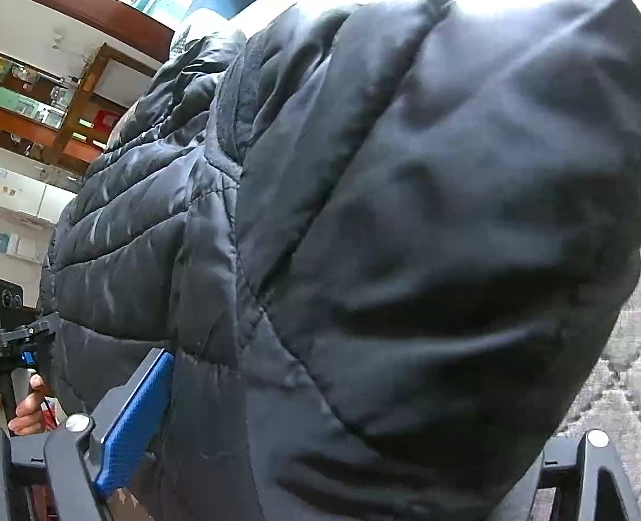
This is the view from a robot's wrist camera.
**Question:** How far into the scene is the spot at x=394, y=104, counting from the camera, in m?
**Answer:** 0.073 metres

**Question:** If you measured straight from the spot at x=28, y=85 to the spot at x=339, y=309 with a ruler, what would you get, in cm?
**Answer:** 367.3 centimetres

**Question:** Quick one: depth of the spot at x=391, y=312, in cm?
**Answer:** 6.7 centimetres

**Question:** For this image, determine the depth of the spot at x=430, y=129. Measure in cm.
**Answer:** 6.7 centimetres

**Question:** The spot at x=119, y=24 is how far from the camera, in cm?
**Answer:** 181.6 centimetres

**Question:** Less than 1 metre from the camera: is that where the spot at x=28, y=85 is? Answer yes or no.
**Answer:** No

